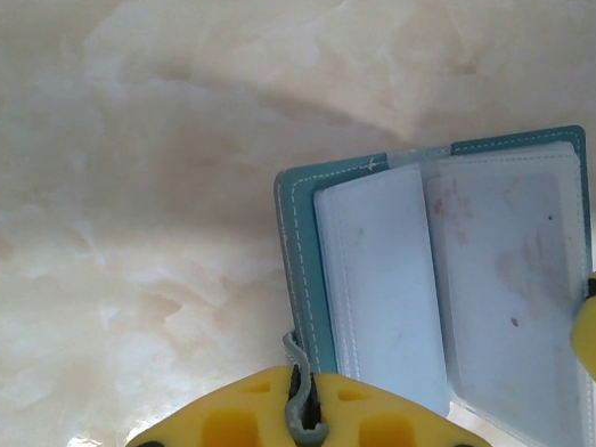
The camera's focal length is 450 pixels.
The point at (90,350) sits 6.0 inches from the camera.
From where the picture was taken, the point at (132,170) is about 5.9 inches away.
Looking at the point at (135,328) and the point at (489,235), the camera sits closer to the point at (489,235).
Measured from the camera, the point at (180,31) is 5.9 inches away.
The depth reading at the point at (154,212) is 6.0 inches.
